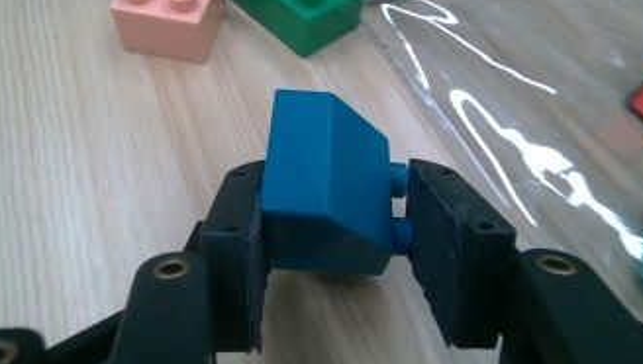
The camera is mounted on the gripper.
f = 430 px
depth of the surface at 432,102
~15.8 cm.

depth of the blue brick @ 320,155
~8.2 cm.

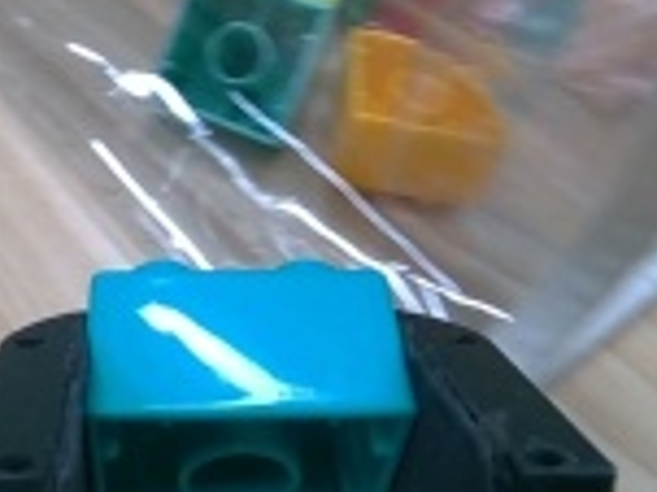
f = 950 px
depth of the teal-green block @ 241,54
~21.0 cm.

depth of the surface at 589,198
~23.3 cm.

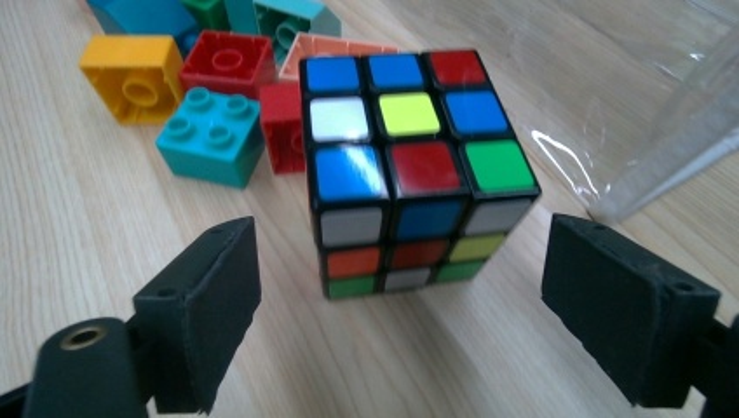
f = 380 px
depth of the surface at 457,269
~12.6 cm.

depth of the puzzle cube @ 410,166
~9.1 cm.

